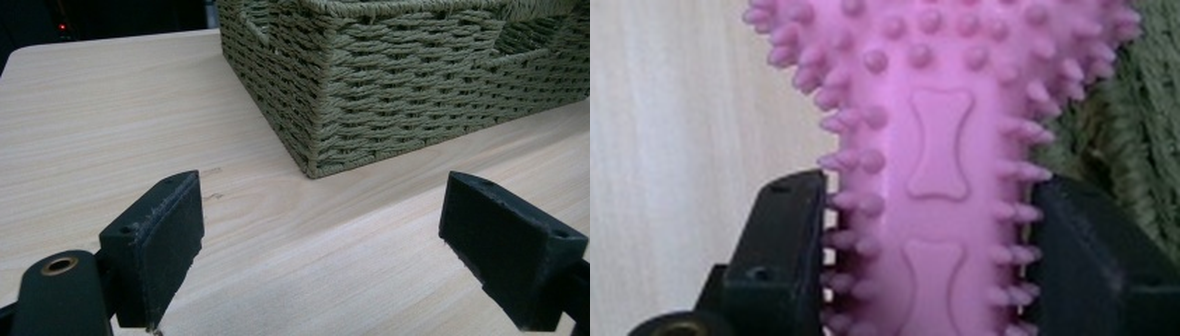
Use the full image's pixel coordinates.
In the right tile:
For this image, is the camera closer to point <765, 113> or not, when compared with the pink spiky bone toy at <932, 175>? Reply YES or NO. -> NO
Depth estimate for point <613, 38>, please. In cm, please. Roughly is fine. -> Around 28 centimetres
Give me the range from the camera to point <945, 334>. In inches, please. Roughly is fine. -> Around 3 inches
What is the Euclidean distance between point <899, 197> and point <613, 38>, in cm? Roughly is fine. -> Around 24 centimetres
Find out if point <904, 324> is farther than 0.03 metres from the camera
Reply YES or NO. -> YES
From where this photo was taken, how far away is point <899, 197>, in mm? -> Around 77 millimetres
